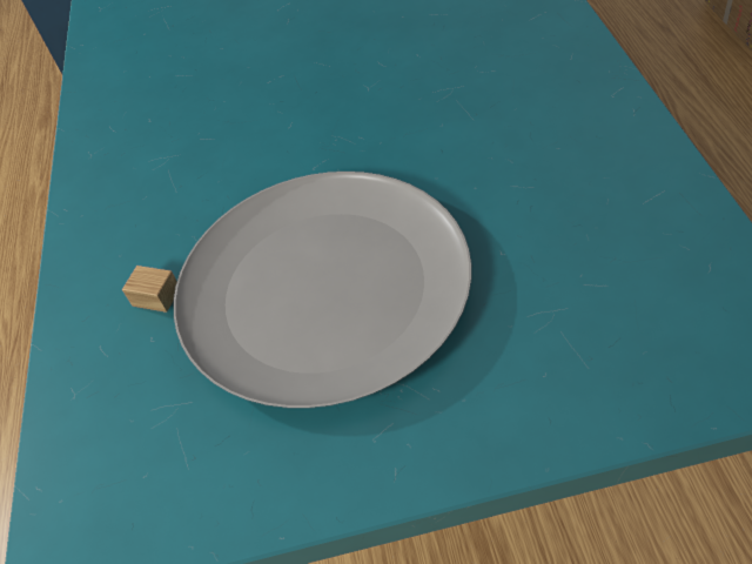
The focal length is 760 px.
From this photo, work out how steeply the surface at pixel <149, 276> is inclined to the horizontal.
~0 deg
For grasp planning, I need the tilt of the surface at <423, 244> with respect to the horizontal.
~15 deg
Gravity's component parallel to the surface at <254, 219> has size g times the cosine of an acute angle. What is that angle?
~71 deg
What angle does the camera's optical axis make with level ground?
~50 deg
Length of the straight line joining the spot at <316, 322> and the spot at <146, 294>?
~14 centimetres
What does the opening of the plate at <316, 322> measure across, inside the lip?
~23 centimetres
